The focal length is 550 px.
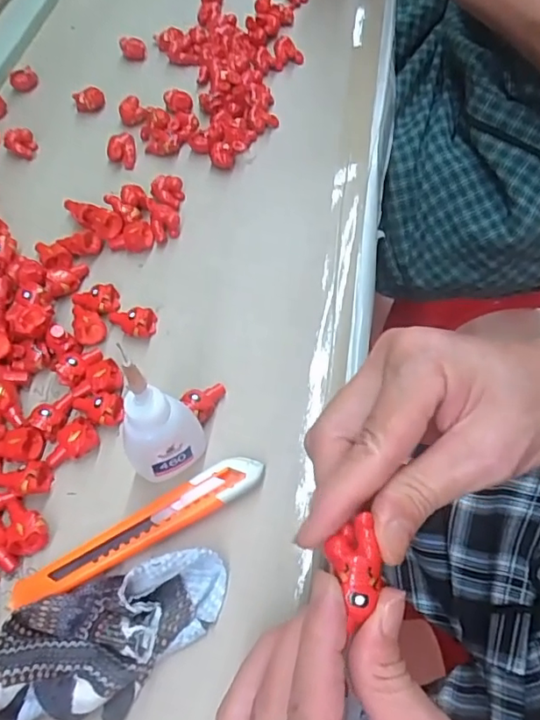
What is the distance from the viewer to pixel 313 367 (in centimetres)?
29.7

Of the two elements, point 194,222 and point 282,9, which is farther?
point 282,9

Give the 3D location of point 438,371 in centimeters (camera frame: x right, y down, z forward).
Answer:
(5.8, 0.4, 19.2)

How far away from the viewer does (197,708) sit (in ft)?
0.724

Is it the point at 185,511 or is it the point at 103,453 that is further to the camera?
the point at 103,453

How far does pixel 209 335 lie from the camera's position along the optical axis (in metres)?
0.309

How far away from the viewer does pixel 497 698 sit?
0.338 metres

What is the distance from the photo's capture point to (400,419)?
190mm

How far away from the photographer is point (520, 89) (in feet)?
1.521

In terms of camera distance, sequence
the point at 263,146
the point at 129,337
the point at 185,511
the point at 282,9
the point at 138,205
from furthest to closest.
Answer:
the point at 282,9, the point at 263,146, the point at 138,205, the point at 129,337, the point at 185,511

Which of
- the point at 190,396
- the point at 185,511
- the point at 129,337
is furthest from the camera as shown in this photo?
the point at 129,337

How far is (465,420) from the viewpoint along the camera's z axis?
19.6cm

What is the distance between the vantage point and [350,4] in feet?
1.631

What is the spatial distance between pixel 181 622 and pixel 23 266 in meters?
0.215

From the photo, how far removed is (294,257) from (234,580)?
0.185m

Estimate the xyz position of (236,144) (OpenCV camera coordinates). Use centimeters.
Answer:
(-2.2, -14.1, 36.3)

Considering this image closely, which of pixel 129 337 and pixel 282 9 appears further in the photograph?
pixel 282 9

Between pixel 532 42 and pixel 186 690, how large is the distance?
464mm

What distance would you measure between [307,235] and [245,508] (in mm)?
173

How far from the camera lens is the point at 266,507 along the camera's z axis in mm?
259

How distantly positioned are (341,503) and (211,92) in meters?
0.329

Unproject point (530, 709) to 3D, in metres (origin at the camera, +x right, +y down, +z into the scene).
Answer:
(0.159, 0.213, 0.337)

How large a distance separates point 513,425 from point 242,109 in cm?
29.8
